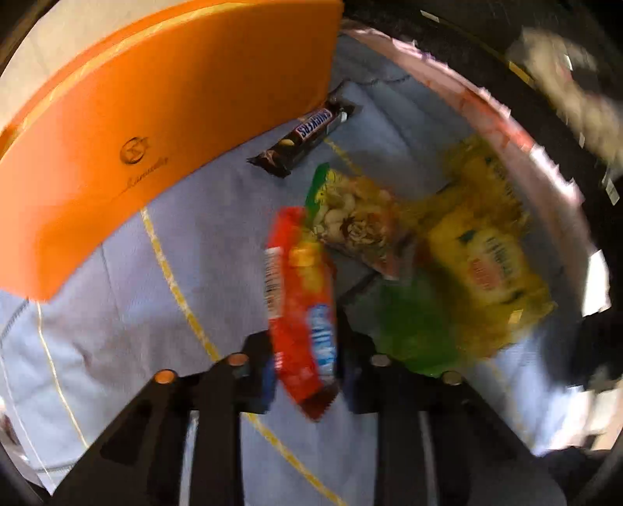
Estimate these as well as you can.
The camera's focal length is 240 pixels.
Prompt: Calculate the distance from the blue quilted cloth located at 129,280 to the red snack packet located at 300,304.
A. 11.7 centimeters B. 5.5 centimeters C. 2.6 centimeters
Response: A

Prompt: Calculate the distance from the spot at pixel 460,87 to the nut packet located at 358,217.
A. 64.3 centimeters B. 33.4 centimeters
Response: B

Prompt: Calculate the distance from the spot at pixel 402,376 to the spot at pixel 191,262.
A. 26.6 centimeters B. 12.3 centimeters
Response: B

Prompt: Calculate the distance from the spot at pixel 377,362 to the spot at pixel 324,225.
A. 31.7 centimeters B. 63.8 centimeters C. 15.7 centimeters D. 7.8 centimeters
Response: D

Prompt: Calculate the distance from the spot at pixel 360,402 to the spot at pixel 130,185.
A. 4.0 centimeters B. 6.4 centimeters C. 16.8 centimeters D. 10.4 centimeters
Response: C

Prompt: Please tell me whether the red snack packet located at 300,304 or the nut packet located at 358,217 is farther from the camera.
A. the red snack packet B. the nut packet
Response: B

